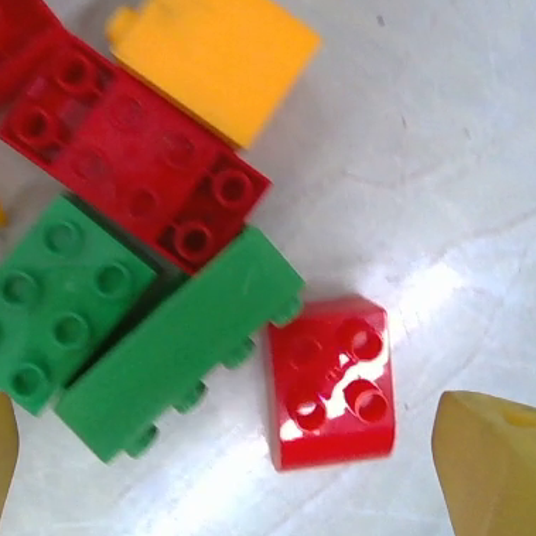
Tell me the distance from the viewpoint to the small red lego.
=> 14.3 cm
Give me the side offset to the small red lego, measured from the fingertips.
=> 2.8 cm right
